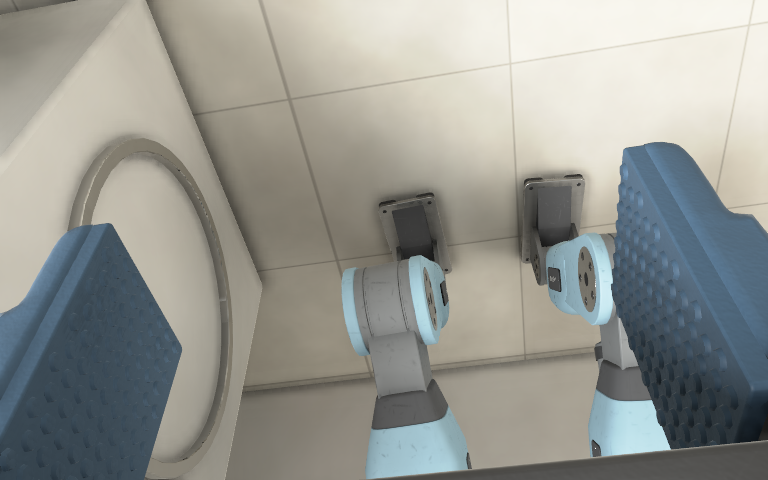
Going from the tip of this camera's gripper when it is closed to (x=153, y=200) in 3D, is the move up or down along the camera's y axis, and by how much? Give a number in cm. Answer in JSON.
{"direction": "up", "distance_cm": 6.7}

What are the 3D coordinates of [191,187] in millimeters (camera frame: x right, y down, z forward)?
(-344, -94, 1162)

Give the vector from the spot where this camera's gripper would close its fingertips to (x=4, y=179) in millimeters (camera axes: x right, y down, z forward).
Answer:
(-403, -69, 562)

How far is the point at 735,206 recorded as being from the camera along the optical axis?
141.6 centimetres

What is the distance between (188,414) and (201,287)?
234 mm

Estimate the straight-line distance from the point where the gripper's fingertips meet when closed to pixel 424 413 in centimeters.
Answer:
78.2

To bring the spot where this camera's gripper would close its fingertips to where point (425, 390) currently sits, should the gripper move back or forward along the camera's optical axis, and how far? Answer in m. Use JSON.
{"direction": "forward", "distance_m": 0.762}

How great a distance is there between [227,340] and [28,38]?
60.9cm

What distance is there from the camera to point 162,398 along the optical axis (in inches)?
5.31

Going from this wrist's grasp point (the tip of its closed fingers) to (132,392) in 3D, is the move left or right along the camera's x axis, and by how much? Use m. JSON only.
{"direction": "left", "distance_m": 0.045}

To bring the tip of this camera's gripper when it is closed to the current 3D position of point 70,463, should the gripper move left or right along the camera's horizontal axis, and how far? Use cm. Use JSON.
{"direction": "left", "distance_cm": 4.7}

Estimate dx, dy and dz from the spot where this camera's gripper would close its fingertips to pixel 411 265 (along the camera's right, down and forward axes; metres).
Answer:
(0.040, 0.032, 0.779)

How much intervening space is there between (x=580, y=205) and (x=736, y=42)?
1.358 ft

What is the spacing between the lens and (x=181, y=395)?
1.042m

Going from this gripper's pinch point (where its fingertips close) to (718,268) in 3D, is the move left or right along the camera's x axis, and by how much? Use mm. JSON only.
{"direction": "right", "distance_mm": 47}

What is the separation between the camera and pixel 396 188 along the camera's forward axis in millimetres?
1379

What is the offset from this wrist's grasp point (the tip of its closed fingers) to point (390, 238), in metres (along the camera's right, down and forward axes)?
(0.016, -0.007, 1.306)

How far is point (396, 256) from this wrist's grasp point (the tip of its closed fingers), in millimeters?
1341

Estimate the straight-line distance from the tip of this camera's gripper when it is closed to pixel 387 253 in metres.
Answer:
1.367

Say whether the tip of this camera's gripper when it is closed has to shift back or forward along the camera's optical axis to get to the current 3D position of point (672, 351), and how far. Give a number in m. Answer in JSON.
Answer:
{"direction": "back", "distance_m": 0.031}
